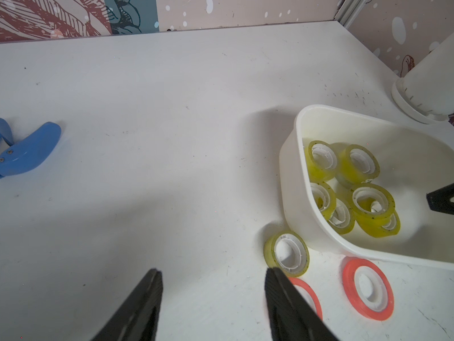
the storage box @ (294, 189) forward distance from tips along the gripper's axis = 11 cm
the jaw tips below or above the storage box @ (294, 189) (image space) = below
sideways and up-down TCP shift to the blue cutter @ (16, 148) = left: 19 cm / up: 2 cm
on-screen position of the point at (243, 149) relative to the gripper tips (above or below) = above
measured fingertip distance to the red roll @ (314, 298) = 15 cm
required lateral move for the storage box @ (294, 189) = right
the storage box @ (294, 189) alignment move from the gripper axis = right: 8 cm / down: 2 cm
